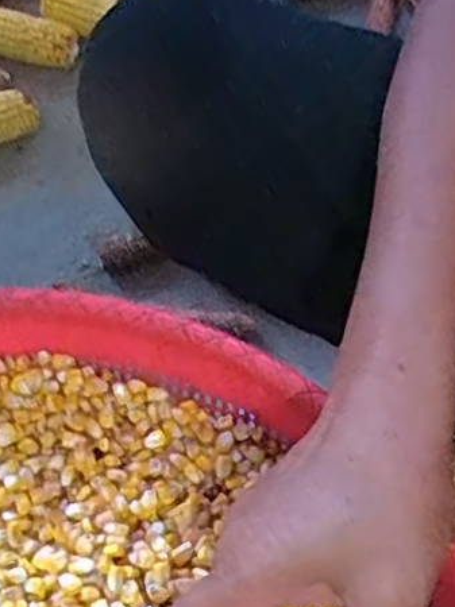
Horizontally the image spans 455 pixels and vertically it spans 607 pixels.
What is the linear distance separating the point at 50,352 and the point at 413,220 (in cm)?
18.8

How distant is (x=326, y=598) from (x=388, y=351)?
94mm

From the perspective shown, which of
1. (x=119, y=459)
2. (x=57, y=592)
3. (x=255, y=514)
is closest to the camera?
(x=255, y=514)

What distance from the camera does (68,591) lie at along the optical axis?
345 mm

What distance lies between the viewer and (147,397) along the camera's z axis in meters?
0.40

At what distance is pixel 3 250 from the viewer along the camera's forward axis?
2.845 ft

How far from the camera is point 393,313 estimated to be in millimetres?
301

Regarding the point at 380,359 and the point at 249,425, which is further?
the point at 249,425

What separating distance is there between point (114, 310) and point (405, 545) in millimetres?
171

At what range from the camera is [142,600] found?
1.134 feet

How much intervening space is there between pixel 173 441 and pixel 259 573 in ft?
0.41

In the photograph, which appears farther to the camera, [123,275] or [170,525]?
[123,275]

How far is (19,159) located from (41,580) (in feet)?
2.02

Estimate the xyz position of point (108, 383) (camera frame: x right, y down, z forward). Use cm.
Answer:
(-6.0, 4.1, 39.7)

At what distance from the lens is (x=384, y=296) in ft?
1.01

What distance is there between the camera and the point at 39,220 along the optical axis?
877 millimetres

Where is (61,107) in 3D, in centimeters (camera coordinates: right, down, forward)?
(-17.8, -20.7, 88.0)

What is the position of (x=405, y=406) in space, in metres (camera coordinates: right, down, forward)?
(0.064, 0.037, 0.278)

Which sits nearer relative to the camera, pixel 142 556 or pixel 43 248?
pixel 142 556

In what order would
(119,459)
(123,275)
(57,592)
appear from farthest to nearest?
(123,275) > (119,459) > (57,592)

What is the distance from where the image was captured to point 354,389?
0.964ft

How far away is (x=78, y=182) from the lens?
0.87 metres

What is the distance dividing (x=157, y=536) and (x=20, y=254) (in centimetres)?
56.2
